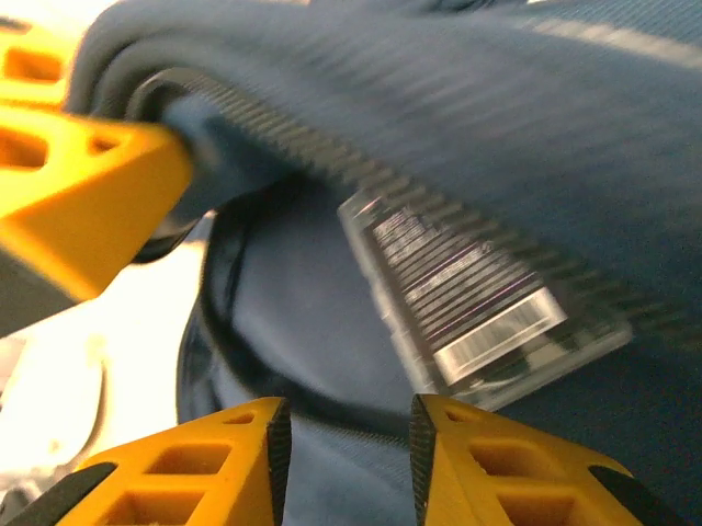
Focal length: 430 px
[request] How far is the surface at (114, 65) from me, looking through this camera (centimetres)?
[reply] 8.8 cm
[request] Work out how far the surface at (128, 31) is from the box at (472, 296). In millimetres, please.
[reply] 102 mm
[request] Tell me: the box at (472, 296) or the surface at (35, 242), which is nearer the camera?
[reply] the surface at (35, 242)
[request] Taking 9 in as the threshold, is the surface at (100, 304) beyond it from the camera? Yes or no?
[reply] yes
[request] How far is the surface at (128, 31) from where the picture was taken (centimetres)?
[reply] 8.6 cm
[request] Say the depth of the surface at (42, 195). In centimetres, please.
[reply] 7.4 cm
